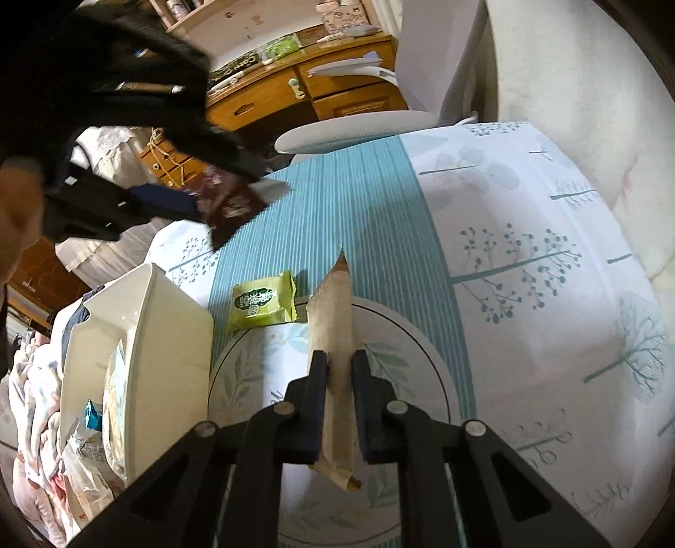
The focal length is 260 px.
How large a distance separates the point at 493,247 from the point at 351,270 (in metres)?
0.118

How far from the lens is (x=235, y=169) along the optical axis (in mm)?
110

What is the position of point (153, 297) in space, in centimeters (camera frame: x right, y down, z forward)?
(-13.5, 0.5, 15.4)

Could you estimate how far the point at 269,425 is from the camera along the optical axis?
0.068m

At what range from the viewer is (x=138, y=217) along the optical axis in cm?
10.9

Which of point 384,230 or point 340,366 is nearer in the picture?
point 340,366

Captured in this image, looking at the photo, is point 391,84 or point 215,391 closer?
point 215,391

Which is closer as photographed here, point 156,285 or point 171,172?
point 156,285

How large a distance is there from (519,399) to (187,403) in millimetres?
237

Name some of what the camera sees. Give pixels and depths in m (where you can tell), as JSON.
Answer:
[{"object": "cream plastic bin", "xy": [160, 312], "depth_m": 0.159}, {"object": "wooden desk", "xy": [304, 93], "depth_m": 0.709}, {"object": "yellow-green snack packet", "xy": [264, 306], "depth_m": 0.200}, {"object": "round leaf-patterned plate", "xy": [422, 350], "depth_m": 0.162}, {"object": "tan snack packet", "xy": [333, 337]}]

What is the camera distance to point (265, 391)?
0.182 metres

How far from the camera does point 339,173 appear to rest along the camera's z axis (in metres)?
0.274

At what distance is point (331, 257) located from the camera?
0.724ft

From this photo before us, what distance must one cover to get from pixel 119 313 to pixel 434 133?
0.455 m

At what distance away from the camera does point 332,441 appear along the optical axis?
0.340 feet

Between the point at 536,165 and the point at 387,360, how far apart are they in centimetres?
26.1

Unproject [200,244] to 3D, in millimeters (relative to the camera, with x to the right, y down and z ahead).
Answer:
(-183, -61, 303)

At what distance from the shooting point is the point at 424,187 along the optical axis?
0.743 feet
